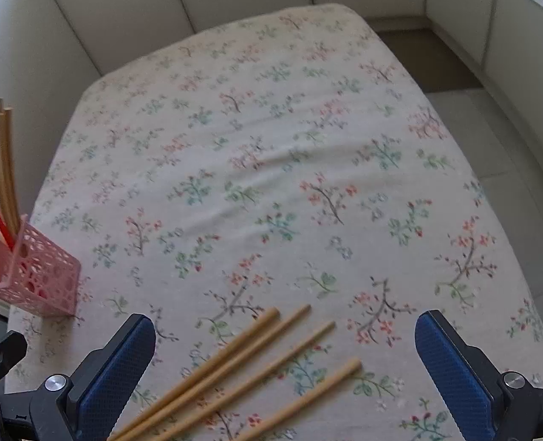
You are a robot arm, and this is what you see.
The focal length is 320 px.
- Does the surface at <149, 149> appear deeper in the image than the surface at <541, 255>? True or false?
- False
- Who's closer to the camera, the surface at <245, 333> or the surface at <230, 24>?
- The surface at <245, 333>
- Need depth of the surface at <363, 90> from the camera. [cm] A rough figure will do.
- 35cm
- Depth estimate for the surface at <371, 99>, please. [cm] A rough figure will do.
- 34cm
- Tell me the distance between the surface at <348, 157> and the surface at <371, 99>. [cm] A rough figure will do.
- 10cm
